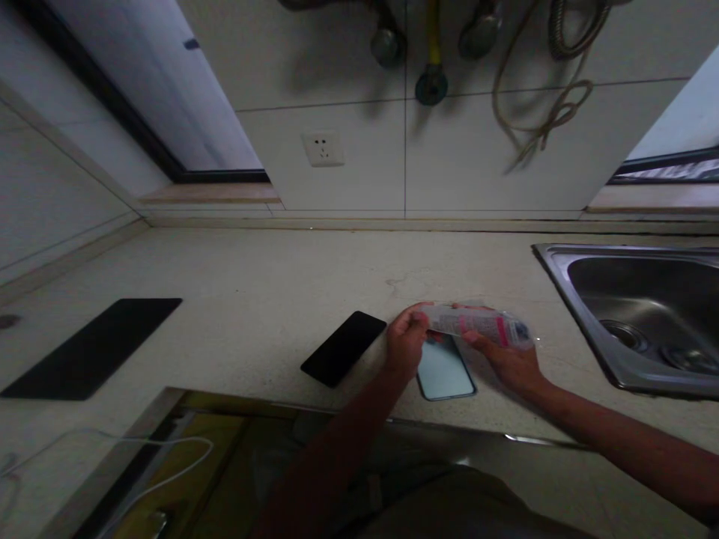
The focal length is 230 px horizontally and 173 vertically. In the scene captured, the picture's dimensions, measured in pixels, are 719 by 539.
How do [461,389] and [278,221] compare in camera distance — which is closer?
[461,389]

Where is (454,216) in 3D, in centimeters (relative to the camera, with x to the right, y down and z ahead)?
(26.3, -19.5, 62.1)

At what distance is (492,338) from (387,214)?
518mm

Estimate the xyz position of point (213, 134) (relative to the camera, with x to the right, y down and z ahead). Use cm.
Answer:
(-51.5, -63.8, 88.5)

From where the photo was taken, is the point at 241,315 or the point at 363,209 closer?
the point at 241,315

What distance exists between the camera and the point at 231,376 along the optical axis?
403 mm

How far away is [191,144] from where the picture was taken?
885 mm

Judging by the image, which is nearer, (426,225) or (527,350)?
(527,350)

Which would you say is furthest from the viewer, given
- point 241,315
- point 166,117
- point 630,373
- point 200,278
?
point 166,117

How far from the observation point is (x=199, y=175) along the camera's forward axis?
0.91m

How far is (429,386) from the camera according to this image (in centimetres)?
33.1

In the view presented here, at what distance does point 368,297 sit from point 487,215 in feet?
1.44

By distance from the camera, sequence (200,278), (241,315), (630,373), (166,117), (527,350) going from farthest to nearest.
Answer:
(166,117)
(200,278)
(241,315)
(630,373)
(527,350)

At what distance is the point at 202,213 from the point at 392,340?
33.11 inches

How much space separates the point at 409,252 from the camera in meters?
0.60

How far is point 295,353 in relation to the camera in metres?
0.42

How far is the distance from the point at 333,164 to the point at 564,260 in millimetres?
644

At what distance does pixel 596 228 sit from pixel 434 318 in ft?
2.02

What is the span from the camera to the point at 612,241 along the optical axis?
561mm

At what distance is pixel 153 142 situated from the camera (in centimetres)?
84.3

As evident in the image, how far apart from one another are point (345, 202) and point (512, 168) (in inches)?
16.44

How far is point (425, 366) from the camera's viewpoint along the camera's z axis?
14.17 inches

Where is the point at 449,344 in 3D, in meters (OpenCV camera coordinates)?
(0.152, 0.165, 0.375)
